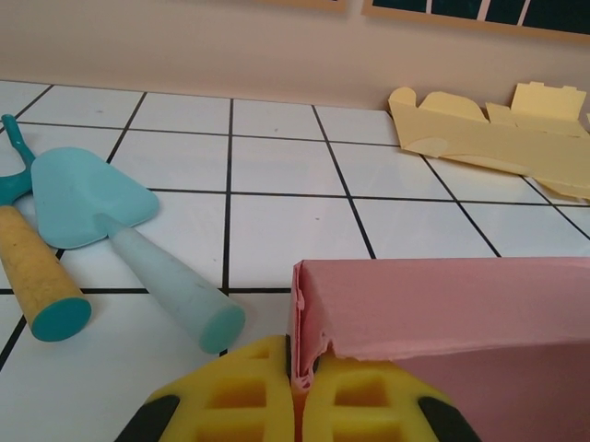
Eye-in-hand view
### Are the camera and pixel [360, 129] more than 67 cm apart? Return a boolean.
False

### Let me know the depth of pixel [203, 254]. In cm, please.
23.3 cm.

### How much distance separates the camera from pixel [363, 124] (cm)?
42.9 cm.

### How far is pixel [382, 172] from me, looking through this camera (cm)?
34.5 cm.

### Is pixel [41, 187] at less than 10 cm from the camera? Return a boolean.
False

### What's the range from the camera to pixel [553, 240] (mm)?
294 mm.

